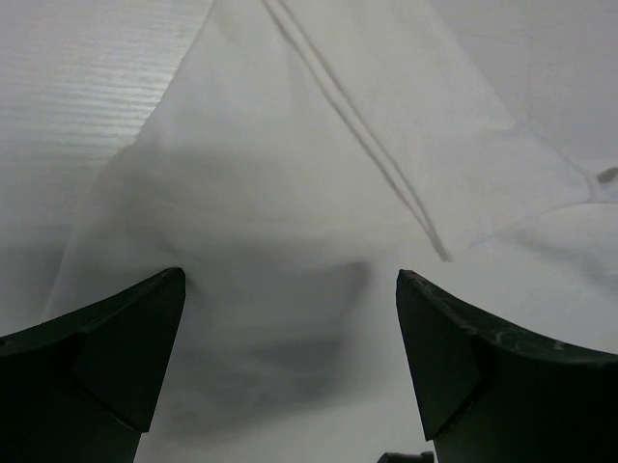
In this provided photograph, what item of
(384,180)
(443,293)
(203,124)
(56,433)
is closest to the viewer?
(56,433)

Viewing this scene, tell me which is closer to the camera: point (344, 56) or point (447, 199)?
point (344, 56)

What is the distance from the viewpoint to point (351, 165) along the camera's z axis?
0.16 meters

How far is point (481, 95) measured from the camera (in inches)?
6.91

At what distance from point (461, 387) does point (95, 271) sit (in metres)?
0.13

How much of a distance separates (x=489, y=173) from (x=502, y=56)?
54 mm

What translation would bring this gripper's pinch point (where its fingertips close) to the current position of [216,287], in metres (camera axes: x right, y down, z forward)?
(-0.029, 0.005, 0.004)

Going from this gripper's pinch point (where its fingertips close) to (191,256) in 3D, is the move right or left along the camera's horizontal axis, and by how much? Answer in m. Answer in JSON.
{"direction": "left", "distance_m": 0.038}

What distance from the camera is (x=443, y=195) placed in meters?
0.18

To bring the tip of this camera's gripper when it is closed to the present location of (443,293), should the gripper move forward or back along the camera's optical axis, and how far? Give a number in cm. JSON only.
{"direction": "back", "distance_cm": 3.6}

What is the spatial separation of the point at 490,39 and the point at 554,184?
0.08 m

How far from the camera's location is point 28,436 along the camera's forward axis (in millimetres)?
70

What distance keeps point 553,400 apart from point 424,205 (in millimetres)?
130

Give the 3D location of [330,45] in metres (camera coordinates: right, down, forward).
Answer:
(0.012, -0.075, 0.150)

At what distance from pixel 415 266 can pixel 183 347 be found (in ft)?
0.36

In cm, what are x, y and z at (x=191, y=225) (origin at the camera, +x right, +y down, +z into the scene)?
(-4.3, -0.4, 14.7)

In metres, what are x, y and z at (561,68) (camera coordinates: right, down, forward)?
(0.130, -0.083, 0.187)

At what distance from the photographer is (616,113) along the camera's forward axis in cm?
20.4

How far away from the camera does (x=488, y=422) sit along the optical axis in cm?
7.4

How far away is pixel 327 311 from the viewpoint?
0.560 ft

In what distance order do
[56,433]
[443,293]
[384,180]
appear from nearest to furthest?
[56,433] → [443,293] → [384,180]

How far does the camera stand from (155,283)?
0.12m

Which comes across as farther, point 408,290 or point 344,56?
point 344,56

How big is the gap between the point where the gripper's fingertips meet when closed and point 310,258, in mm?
18

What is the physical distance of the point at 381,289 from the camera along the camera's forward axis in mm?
177

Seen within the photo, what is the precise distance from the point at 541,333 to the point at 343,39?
0.635ft
